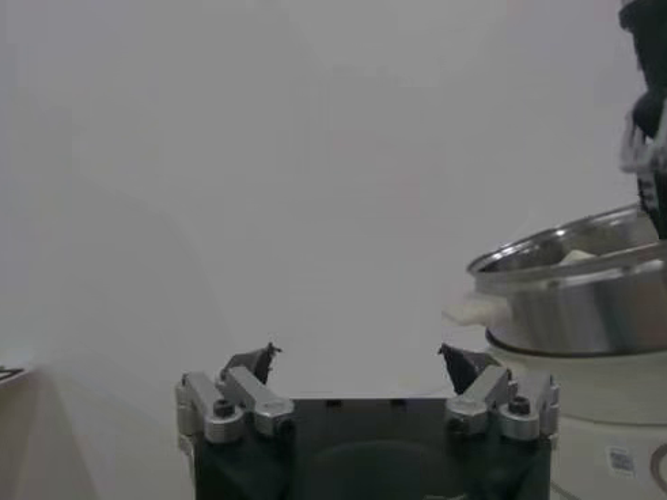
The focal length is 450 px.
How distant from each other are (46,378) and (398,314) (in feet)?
1.800

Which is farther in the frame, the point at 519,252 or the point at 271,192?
the point at 271,192

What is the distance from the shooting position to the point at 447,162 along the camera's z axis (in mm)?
734

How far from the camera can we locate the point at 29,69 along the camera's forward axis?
25.30 inches

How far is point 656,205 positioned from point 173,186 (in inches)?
23.61

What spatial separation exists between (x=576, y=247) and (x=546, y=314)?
22.3 centimetres

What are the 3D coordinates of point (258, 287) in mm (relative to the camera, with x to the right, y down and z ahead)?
(-117, 58, 700)

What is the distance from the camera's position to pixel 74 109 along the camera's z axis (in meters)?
0.654

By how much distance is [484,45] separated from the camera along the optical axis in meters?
0.738

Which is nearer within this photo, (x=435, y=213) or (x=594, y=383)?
(x=594, y=383)

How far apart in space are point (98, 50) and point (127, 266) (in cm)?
32.0

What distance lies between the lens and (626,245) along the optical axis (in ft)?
1.618

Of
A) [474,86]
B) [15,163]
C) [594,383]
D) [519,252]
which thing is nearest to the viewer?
[594,383]

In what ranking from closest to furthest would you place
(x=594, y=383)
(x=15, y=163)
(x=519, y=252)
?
(x=594, y=383)
(x=519, y=252)
(x=15, y=163)

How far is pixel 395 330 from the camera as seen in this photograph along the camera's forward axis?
2.393 ft

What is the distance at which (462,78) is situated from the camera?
28.92 inches

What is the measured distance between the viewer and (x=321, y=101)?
27.64 inches

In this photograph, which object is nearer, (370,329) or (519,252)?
(519,252)

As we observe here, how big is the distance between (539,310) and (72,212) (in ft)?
2.106

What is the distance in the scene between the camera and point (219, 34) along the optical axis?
67.6cm

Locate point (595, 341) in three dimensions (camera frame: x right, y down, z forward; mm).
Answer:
(184, 64, 311)

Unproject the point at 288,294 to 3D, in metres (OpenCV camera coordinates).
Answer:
(-0.071, 0.070, 0.706)

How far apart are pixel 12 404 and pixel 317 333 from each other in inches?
18.42
